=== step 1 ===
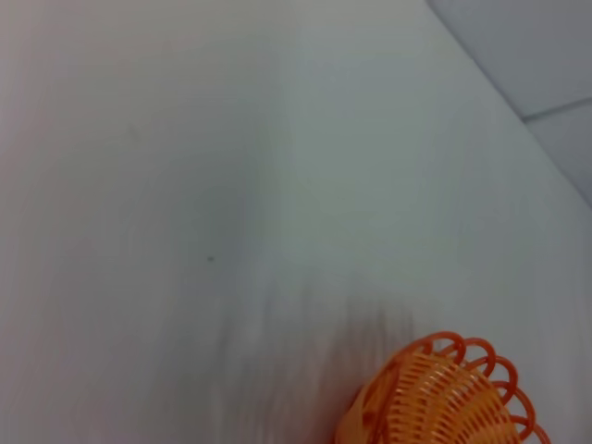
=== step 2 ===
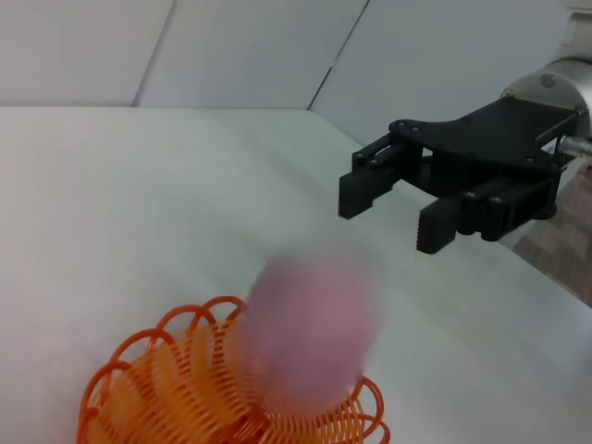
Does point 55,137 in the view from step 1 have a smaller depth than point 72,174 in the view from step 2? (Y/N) Y
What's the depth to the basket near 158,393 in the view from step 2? roughly 26.0 cm
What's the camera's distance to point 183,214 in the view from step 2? roughly 44.7 cm
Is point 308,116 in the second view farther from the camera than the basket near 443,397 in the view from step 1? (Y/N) Y
